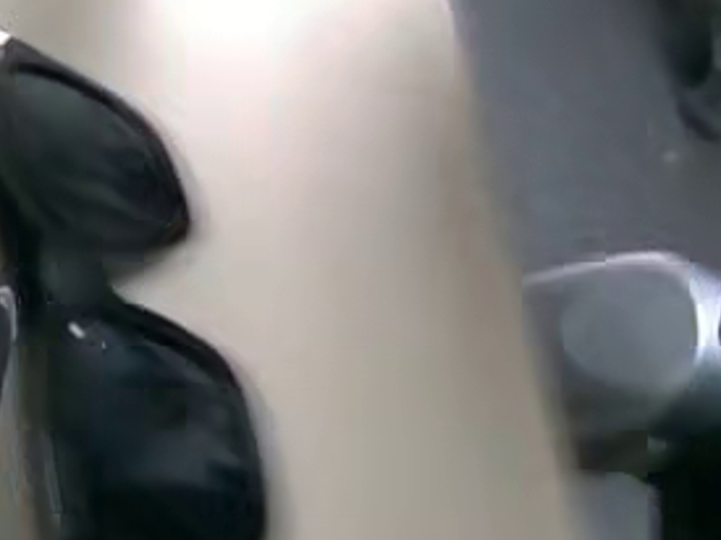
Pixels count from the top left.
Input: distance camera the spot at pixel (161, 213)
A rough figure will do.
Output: 0.23 m
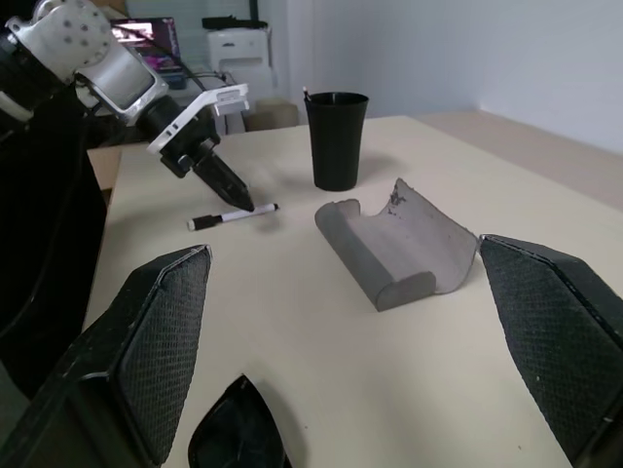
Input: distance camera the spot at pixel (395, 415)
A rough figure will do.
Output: 0.23 m
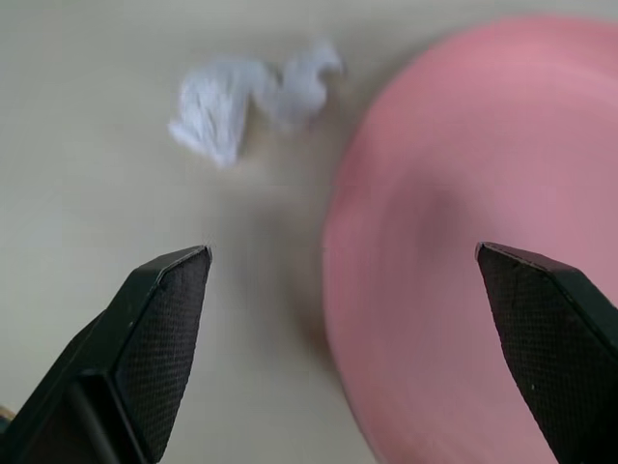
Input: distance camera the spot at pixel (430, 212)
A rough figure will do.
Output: 0.14 m
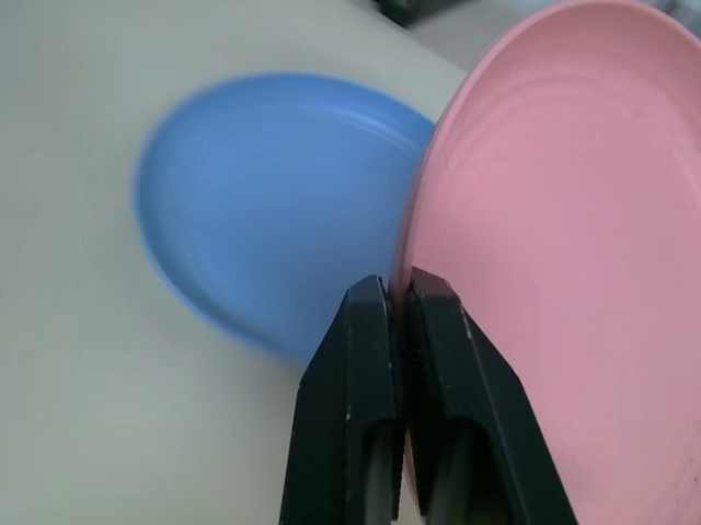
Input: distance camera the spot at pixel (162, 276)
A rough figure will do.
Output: 0.18 m
